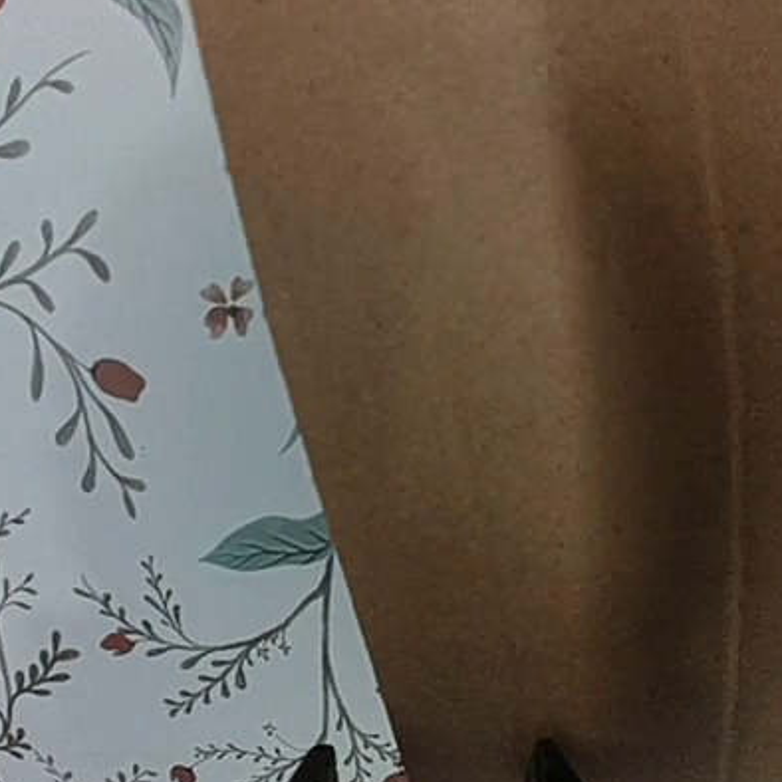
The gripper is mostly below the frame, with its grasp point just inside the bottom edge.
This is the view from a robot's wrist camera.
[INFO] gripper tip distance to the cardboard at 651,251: 8 centimetres
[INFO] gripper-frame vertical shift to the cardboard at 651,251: 7 centimetres up
